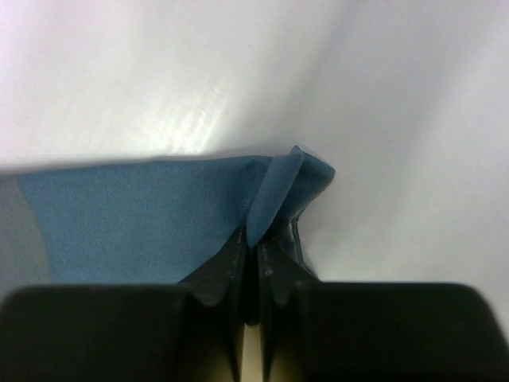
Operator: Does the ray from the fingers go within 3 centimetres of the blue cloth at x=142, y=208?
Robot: no
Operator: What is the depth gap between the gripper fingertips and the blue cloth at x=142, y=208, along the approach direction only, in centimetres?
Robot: 0.5 centimetres forward.
